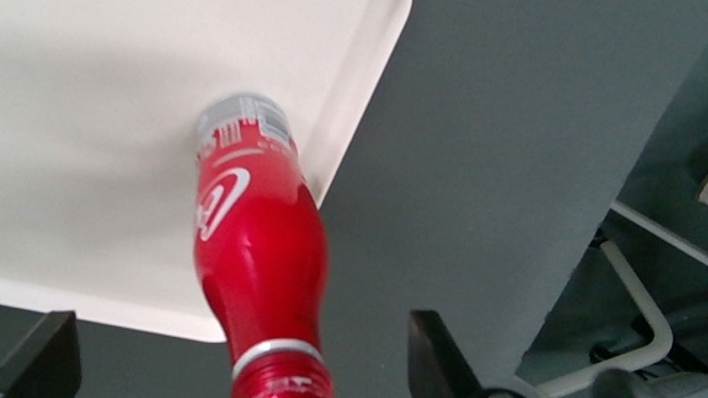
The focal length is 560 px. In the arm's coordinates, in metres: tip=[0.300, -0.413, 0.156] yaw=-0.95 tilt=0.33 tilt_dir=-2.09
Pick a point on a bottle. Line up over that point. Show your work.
Bottle: pixel (260, 244)
Spot straight below the gripper: (226, 231)
Offset right in the image ~ 0.011 m
Offset up in the image ~ 0.001 m
Image right, in the arm's axes = (cos(yaw), sin(yaw)) = (cos(-0.95), sin(-0.95)) = (0.582, -0.813)
Image up, in the arm's axes = (-sin(yaw), cos(yaw)) = (0.813, 0.582)
Move = offset right * image right + offset up * image up = 0.011 * (0.582, -0.813) + 0.001 * (0.813, 0.582) = (0.007, -0.008) m
Target = tip + move = (0.300, -0.413) + (0.007, -0.008) = (0.307, -0.421) m
Length of the move = sqrt(0.007**2 + (-0.008)**2) = 0.011 m
Already lined up (within 0.02 m)? 0.011 < 0.02, so yes
